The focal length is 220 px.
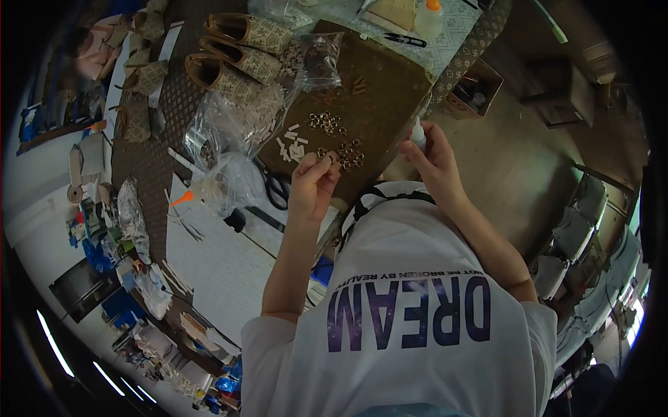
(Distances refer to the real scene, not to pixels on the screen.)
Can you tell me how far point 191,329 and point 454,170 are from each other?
179.0 cm

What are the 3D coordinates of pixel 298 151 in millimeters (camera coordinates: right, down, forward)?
(-81, -169, 544)

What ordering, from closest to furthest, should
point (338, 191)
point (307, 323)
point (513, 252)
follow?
point (307, 323) < point (513, 252) < point (338, 191)

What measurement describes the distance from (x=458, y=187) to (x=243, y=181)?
0.532 m

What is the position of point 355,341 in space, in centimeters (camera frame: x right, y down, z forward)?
(2.5, 11.8, 17.5)

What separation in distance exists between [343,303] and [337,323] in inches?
0.88

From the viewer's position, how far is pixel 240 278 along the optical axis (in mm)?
798

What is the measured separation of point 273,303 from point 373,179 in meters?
0.373

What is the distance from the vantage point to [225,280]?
832mm

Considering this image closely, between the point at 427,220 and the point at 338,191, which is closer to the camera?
the point at 427,220

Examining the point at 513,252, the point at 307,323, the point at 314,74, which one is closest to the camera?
the point at 307,323

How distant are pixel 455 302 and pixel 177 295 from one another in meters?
1.521

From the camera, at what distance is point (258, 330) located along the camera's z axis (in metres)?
0.285

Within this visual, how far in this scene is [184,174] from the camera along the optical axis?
2.267 feet

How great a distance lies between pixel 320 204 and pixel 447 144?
0.708ft

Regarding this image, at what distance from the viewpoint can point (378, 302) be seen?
7.55 inches

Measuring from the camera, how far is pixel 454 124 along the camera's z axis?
1038mm

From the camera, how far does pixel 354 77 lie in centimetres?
44.0

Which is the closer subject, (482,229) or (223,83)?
(482,229)

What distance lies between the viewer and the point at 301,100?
489 millimetres

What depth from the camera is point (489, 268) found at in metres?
0.261

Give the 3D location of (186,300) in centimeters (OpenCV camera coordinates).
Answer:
(-90.5, 53.7, 106.0)
